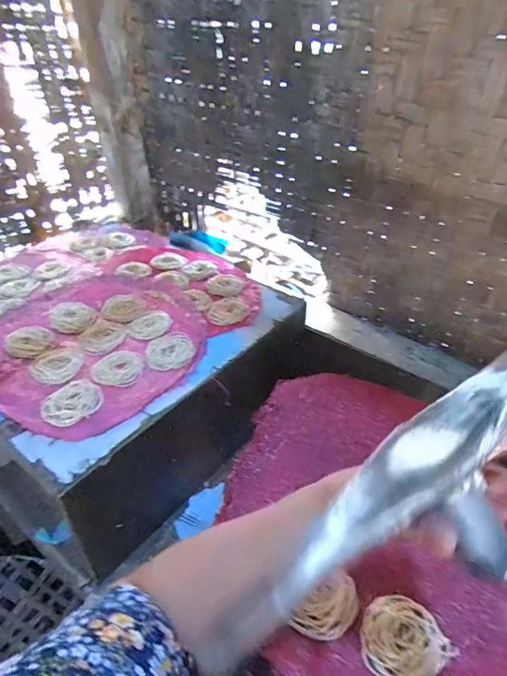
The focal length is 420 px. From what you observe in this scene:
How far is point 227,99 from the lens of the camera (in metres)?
0.95

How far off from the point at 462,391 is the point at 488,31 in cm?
60.3

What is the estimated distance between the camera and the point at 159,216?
131.0 centimetres

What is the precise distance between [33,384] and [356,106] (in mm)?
714

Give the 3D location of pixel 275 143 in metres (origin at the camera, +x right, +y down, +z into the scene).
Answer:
(0.050, -0.435, 0.944)

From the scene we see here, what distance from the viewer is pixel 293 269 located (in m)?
1.19

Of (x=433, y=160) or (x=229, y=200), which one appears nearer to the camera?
(x=433, y=160)

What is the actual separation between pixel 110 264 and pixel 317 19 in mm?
601

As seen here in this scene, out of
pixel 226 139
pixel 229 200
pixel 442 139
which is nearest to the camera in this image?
pixel 442 139

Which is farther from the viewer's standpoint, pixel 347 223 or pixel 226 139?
pixel 226 139

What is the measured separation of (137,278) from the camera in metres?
0.83

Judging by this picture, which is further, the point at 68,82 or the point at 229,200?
the point at 229,200

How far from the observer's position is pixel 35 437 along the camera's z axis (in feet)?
1.73

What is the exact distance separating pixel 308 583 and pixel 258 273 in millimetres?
1019

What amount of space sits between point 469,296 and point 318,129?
44.3 cm

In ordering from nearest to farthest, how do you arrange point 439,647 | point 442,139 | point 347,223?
point 439,647
point 442,139
point 347,223

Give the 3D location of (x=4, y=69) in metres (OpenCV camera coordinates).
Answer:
(-0.569, -0.612, 0.963)

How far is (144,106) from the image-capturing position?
1.10m

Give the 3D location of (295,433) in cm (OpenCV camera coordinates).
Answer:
(5.9, 13.5, 59.8)

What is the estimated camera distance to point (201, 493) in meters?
0.74

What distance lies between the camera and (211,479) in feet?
2.46

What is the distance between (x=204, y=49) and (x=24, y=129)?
0.49m

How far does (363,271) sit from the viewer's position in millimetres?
956
